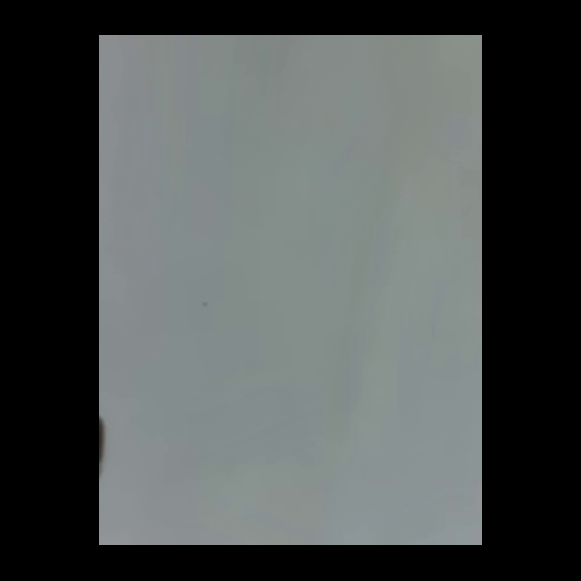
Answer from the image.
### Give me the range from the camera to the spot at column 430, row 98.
21.9 inches

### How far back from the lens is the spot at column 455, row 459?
23.4 inches

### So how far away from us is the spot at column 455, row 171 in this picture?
22.4 inches

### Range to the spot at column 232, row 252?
20.4 inches

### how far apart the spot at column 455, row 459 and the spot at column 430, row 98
7.1 inches

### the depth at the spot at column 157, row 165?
19.6 inches

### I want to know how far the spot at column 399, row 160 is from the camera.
21.8 inches

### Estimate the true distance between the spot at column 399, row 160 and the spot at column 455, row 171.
1.3 inches

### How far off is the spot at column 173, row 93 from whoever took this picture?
19.5 inches

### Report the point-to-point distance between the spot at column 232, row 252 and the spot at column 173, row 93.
2.9 inches

